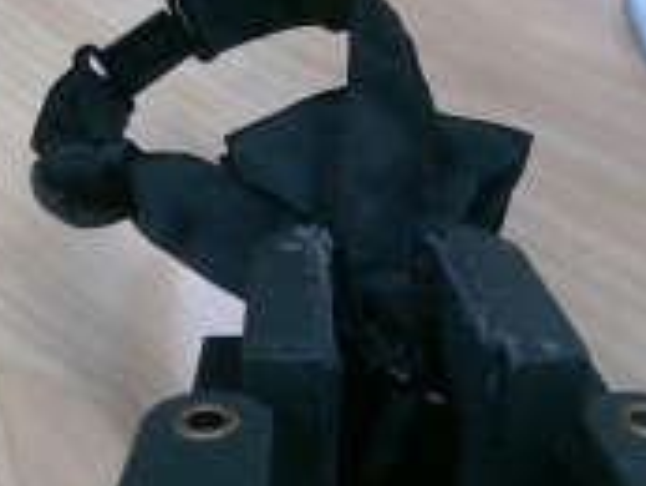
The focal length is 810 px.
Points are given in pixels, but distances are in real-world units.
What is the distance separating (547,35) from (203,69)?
92mm

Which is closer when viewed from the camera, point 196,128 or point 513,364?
point 513,364

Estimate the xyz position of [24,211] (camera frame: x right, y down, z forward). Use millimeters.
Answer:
(-69, -7, 186)

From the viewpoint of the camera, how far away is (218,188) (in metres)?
0.128

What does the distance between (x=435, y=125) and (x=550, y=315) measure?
0.174 feet

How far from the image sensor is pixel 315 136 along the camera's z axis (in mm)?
131

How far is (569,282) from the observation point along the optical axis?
0.168 m

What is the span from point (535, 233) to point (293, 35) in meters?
0.089

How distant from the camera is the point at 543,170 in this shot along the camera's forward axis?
18.8 cm

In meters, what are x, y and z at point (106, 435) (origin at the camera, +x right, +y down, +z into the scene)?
(-0.040, 0.036, 0.151)

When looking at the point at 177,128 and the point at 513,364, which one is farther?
the point at 177,128

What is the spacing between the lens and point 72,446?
5.90 inches

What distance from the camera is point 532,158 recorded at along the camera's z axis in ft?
0.624

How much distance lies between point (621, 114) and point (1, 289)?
14.9 cm

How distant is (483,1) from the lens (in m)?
0.228

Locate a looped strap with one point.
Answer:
(274, 5)

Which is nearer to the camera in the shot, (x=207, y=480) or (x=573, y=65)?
(x=207, y=480)

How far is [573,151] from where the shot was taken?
0.626 feet
